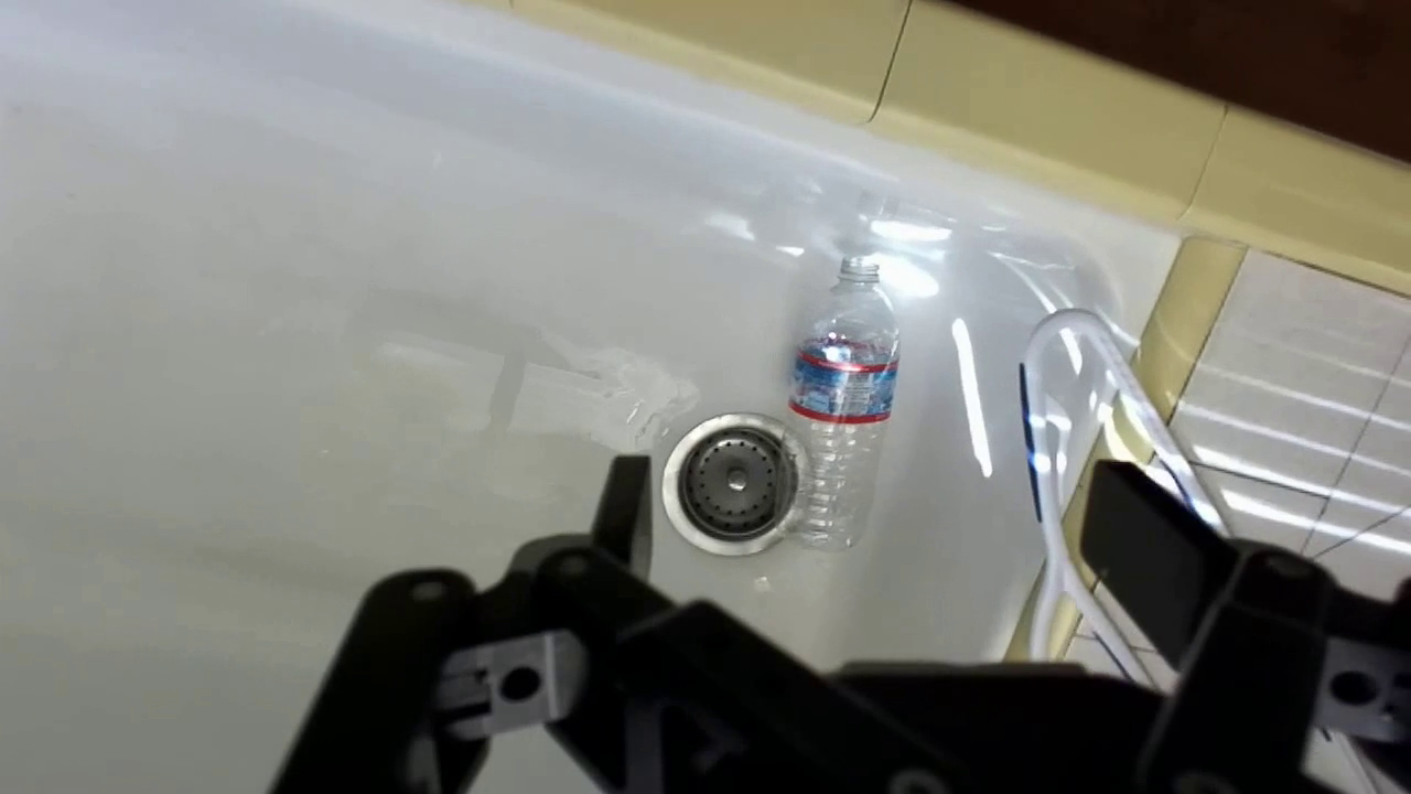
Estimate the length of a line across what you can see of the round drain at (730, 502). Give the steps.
Real span ≈ 10.9 cm
Edges: (728, 554), (736, 414)
Apparent span = sqrt((736 - 728)^2 + (554 - 414)^2) = 140 px
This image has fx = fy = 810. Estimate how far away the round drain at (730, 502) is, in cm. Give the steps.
Distance from the camera = focal length * real span / apparent span = 810 * 10.9 / 140 = 63.1 cm
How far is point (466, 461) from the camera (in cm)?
57.4
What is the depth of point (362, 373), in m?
0.548
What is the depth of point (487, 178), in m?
0.515
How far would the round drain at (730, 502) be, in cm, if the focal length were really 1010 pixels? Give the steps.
Distance from the camera = focal length * real span / apparent span = 1010 * 10.9 / 140 = 78.6 cm
